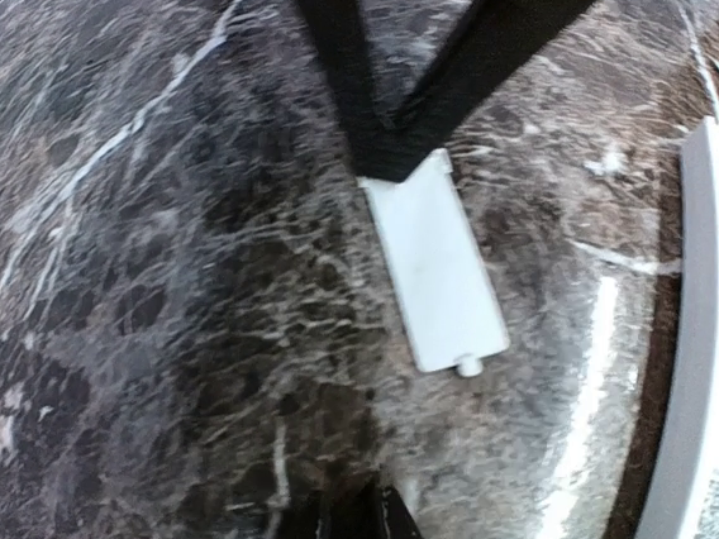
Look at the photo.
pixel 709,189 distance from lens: 10 centimeters
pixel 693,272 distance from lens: 10 centimeters
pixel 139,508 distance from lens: 10 centimeters
